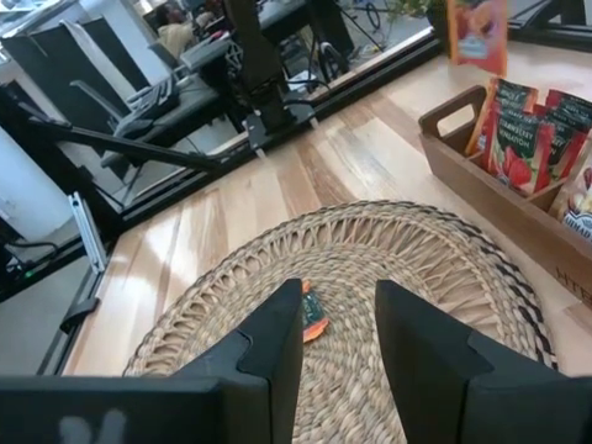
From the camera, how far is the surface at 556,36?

48.7 cm

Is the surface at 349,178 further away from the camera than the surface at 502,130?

yes

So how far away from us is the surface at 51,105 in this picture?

319.8 cm

